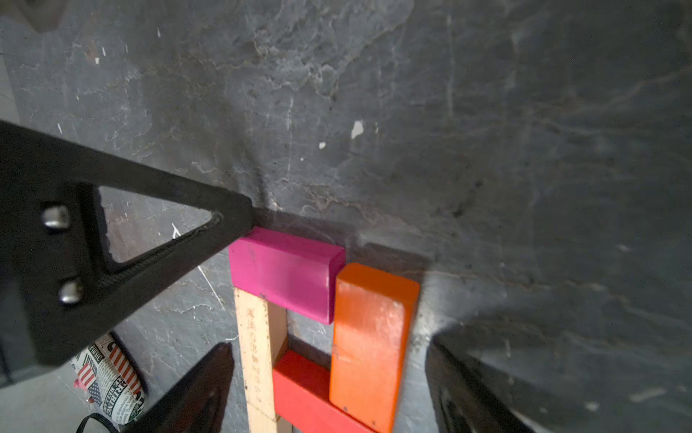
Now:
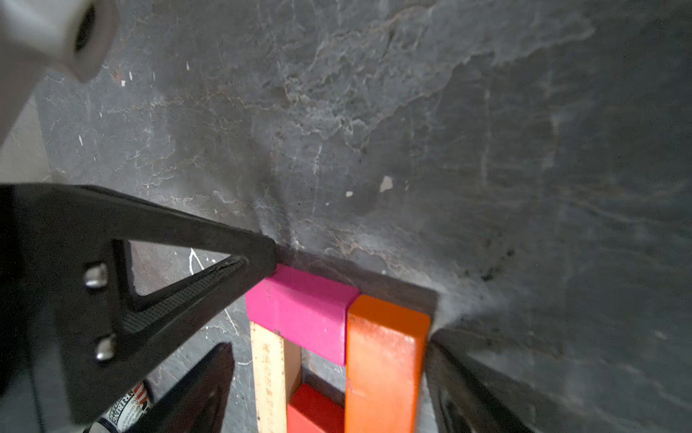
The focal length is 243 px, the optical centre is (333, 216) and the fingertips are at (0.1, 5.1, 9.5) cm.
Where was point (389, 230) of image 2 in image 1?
[363, 177]
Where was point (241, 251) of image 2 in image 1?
[215, 207]
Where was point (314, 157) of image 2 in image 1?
[287, 111]
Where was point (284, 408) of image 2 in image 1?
[271, 373]
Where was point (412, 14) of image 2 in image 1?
out of view
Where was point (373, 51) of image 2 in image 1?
out of view
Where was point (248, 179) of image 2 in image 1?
[224, 144]
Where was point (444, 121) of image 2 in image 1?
[409, 54]
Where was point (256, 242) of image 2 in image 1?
[231, 198]
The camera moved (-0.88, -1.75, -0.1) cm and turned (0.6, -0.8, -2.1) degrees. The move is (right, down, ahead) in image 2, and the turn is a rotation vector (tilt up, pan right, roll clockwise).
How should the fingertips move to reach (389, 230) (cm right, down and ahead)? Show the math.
Same point in image 1: (363, 177)
Lens distortion: small
Corrected for the turn = (363, 177) rotated by (-0.6, 0.8, 2.1) degrees = (368, 181)
Shift in y = 181 - 230 = -49 px
Pixels from centre = 181 - 216 = -35 px
Depth = (focal length * move down - pixels from centre * move ahead) / shift = (243 * (-1.75) - (-35) * (-0.1)) / (-49) = (-425.25 - 3.5) / (-49) = -428.75 / (-49) = 8.8 cm
Right of the camera = (x - centre x) * depth / focal length = (389 - 333) * 8.8 / 243 = 2.0 cm
Down from the camera = (y - centre y) * depth / focal length = (230 - 216) * 8.8 / 243 = 0.5 cm
Offset = (right, down, depth) - fingertips = (2.0, 0.5, 8.8) - (0.1, 5.1, 9.5) = (1.9, -4.6, -0.7) cm
Would the fingertips close on that exact spot? no
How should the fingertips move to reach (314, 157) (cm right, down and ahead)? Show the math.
Same point in image 1: (287, 111)
Lens distortion: small
Corrected for the turn = (287, 111) rotated by (-0.6, 0.8, 2.1) degrees = (295, 113)
Shift in y = 113 - 157 = -44 px
Pixels from centre = 113 - 216 = -103 px
Depth = (focal length * move down - pixels from centre * move ahead) / shift = (243 * (-1.75) - (-103) * (-0.1)) / (-44) = (-425.25 - 10.3) / (-44) = -435.55 / (-44) = 9.9 cm
Right of the camera ~ -0.8 cm
Down from the camera ~ -2.2 cm
Offset = (right, down, depth) - fingertips = (-0.8, -2.2, 9.9) - (0.1, 5.1, 9.5) = (-0.9, -7.3, 0.4) cm
Would the fingertips close on that exact spot? no
